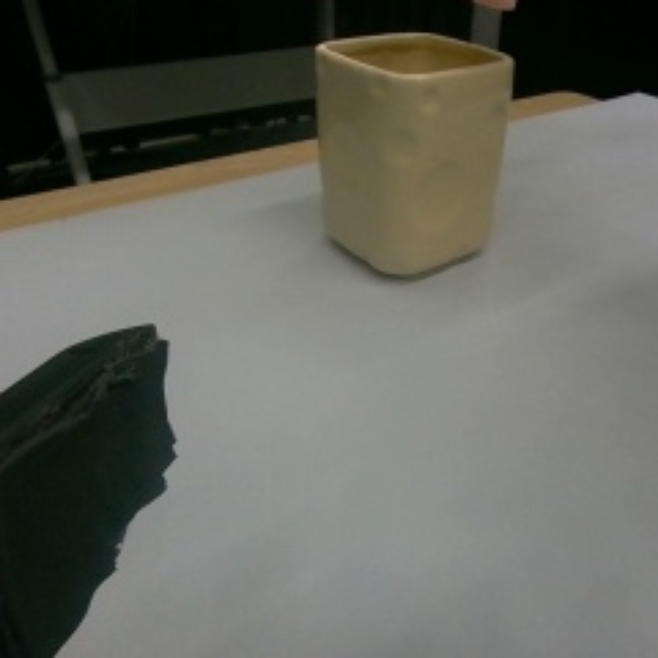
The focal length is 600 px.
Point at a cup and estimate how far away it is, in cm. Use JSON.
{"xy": [412, 89], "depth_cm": 27.0}
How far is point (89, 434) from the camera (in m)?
0.068
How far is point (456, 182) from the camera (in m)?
0.310
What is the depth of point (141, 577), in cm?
18.9
